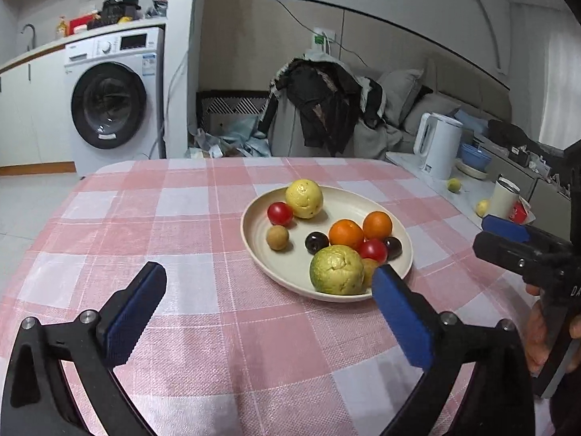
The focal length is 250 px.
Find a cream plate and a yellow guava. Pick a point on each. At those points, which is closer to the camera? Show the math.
Cream plate: pixel (271, 258), depth ≈ 24.6 cm
Yellow guava: pixel (304, 198), depth ≈ 29.0 cm
Comparison: 24.6 < 29.0
Closer to the camera: cream plate
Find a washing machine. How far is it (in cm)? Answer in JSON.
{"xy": [115, 102], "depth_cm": 118.0}
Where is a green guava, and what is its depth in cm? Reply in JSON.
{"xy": [336, 269], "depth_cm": 18.3}
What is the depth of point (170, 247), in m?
0.250
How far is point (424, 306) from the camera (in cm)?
7.0
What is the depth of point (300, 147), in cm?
110.3
